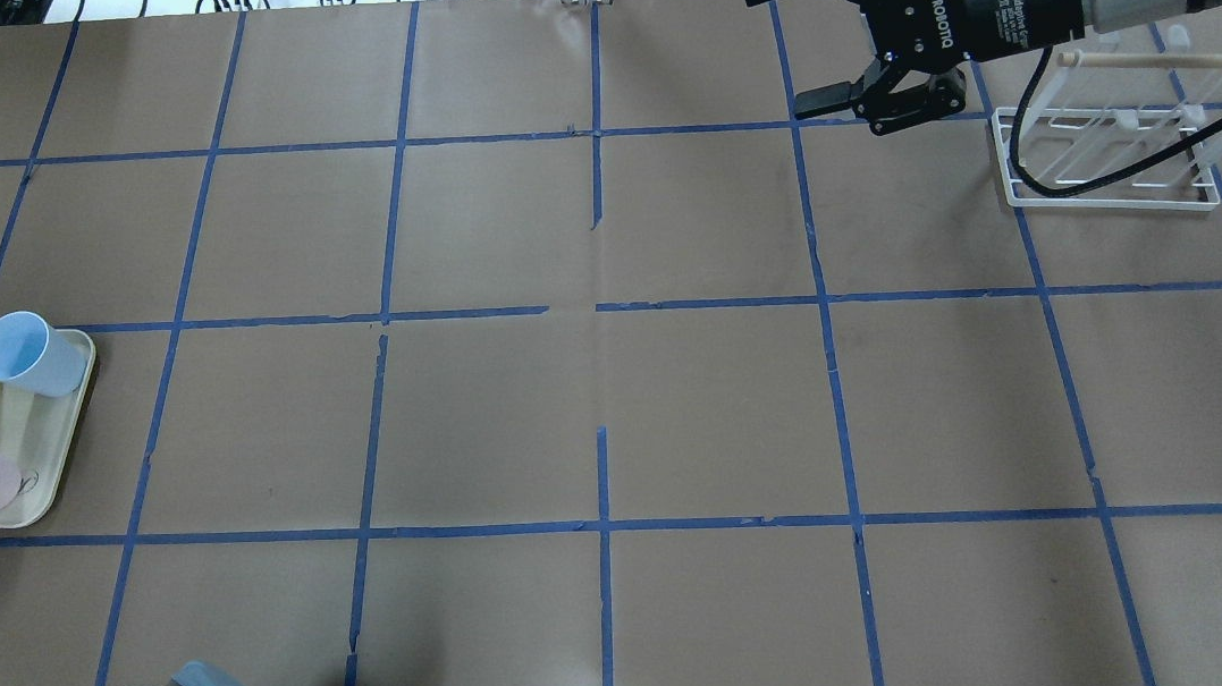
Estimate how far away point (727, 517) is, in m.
0.784
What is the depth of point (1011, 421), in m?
0.804
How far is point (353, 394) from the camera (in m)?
0.860
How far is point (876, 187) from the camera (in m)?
0.927
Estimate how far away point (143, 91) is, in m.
1.051
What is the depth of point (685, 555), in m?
0.770
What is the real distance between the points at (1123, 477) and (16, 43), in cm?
145.7
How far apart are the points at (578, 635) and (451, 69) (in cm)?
71.0
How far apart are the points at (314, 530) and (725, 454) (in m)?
0.423
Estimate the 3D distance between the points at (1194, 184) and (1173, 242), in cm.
8.1
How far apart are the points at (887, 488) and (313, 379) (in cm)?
61.1
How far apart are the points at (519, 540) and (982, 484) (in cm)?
46.0
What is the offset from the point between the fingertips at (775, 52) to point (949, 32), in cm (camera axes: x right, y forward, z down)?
8.7, -5.6, 0.7
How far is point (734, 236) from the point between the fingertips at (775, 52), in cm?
40.4
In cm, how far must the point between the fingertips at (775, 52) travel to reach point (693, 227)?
40.6
